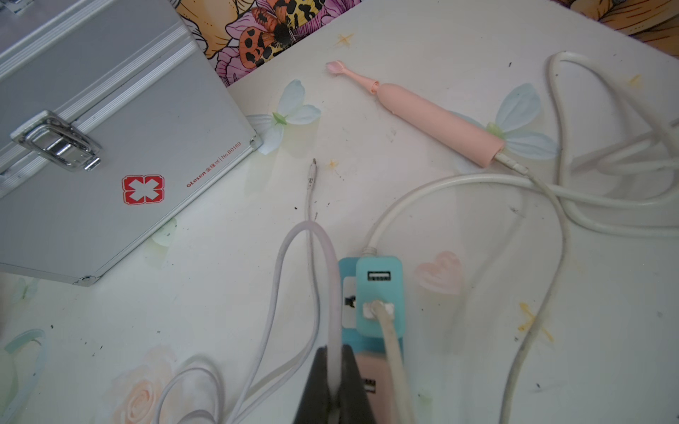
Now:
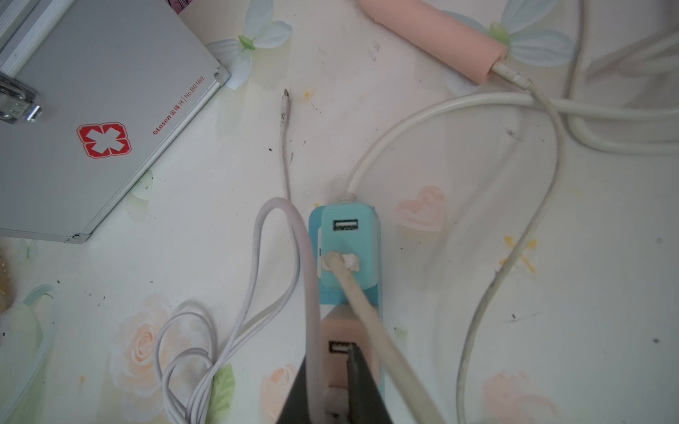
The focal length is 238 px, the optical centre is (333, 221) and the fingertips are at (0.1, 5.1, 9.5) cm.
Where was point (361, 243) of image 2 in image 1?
[394, 294]
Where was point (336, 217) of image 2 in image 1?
[369, 268]
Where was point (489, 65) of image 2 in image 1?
[493, 154]
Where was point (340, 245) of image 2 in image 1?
[374, 294]
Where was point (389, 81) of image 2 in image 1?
[405, 159]
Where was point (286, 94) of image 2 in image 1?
[314, 162]
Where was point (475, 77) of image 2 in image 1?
[481, 161]
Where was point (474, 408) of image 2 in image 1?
out of view
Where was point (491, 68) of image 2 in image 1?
[494, 156]
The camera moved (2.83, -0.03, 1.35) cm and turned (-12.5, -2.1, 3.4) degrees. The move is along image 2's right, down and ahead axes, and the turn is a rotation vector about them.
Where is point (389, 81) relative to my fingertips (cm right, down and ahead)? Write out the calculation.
Match in image 1: (405, 159)
Lens distortion: small
Without the rotation = (405, 159) rotated by (12.5, 2.1, -3.4) degrees = (416, 93)
Shift in x = 416 - 389 = 27 px
Pixels from centre = 416 - 333 = 83 px
Depth = (focal length · move right - pixels from centre · move ahead) / shift = (238 · 2.83 - 83 · 1.35) / 27 = (673.54 - 112.05) / 27 = 561.49 / 27 = 20.8 cm
Right of the camera ≈ 4.9 cm
Down from the camera ≈ -11.5 cm
Offset = (right, down, depth) - fingertips = (4.9, -11.5, 20.8) - (0.1, 5.1, 9.5) = (4.8, -16.6, 11.3) cm
Between the fingers? no
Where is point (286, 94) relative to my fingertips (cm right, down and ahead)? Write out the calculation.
Match in image 1: (314, 162)
Lens distortion: small
Without the rotation = (314, 162) rotated by (12.5, 2.1, -3.4) degrees = (316, 104)
Shift in x = 316 - 286 = 30 px
Pixels from centre = 316 - 333 = -17 px
Depth = (focal length · move right - pixels from centre · move ahead) / shift = (238 · 2.83 - (-17) · 1.35) / 30 = (673.54 - (-22.95)) / 30 = 696.49 / 30 = 23.2 cm
Right of the camera ≈ -4.6 cm
Down from the camera ≈ -11.6 cm
Offset = (right, down, depth) - fingertips = (-4.6, -11.6, 23.2) - (0.1, 5.1, 9.5) = (-4.7, -16.7, 13.7) cm
Between the fingers? no
